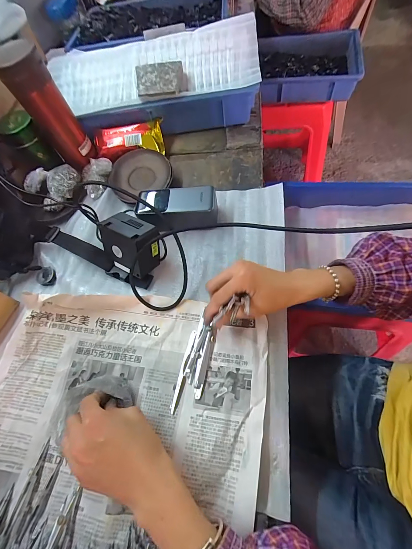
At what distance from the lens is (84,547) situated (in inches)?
10.39

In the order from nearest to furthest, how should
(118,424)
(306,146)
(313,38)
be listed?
(118,424) < (313,38) < (306,146)

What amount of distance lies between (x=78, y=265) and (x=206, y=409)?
280mm

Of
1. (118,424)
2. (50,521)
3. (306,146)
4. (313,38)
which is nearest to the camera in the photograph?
(118,424)

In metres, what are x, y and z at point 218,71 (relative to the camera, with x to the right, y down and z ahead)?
(0.022, -0.372, 0.473)

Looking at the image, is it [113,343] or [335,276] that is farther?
[113,343]

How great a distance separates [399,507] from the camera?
0.302 meters

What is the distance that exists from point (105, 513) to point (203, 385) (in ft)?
0.523

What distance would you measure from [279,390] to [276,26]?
1.057 m

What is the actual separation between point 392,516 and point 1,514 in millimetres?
426

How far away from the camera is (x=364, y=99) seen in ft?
4.492

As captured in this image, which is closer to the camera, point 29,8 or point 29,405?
point 29,405

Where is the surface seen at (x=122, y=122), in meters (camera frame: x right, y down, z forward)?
(-0.166, -0.300, 0.510)

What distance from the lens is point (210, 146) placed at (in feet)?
1.699

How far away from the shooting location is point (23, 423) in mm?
323

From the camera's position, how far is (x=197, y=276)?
39.1 centimetres

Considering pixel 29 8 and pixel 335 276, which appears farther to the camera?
pixel 29 8

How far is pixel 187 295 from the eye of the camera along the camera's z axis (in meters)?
0.380

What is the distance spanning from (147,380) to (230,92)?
1.611 feet

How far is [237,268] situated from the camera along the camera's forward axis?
30.9 centimetres

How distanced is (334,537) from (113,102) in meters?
0.727

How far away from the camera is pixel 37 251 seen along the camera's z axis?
17.26 inches

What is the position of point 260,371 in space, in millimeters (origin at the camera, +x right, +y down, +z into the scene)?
(66, 117, 320)
